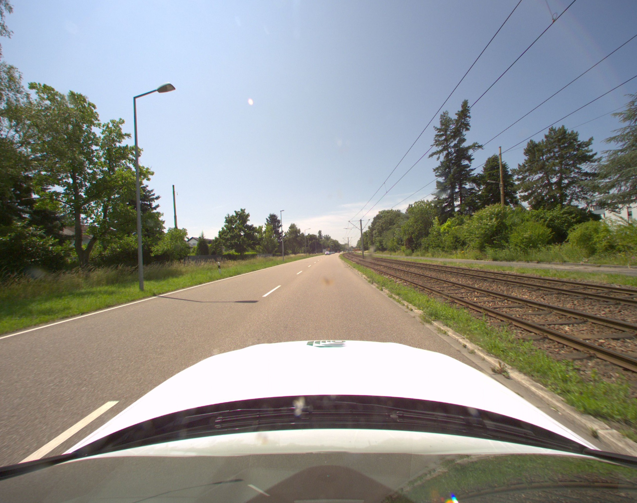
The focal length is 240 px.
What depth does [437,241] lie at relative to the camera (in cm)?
3646

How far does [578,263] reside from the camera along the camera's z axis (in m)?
15.4

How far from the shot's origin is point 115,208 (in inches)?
694

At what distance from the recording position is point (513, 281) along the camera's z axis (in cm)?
931

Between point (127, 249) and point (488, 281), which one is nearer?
point (488, 281)

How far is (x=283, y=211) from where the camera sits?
4051 centimetres

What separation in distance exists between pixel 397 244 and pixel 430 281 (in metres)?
51.3

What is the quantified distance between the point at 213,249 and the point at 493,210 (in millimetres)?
48261

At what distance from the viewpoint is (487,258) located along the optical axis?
24.6 metres

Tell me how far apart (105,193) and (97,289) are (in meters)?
9.02

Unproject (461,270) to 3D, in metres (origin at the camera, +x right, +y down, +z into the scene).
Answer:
(9.04, 1.32, 15.51)

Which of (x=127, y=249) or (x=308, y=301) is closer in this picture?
(x=308, y=301)

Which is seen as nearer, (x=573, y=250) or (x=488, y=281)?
(x=488, y=281)

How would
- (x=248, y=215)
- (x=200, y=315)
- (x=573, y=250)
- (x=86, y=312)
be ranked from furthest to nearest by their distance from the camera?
(x=248, y=215)
(x=573, y=250)
(x=86, y=312)
(x=200, y=315)

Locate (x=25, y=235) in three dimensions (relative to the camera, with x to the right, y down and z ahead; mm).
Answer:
(-18327, -867, 14671)

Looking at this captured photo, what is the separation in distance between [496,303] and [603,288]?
4.14 metres

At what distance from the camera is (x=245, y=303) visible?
7358 mm

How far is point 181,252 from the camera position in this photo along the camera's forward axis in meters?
23.5

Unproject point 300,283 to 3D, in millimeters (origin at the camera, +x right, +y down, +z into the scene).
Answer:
(-1163, 1680, 12222)

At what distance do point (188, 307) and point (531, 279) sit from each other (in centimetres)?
1331

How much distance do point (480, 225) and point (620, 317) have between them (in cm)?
2268

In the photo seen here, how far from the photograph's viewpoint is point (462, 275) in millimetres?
12608

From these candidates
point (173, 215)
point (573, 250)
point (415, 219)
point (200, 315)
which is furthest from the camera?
point (415, 219)
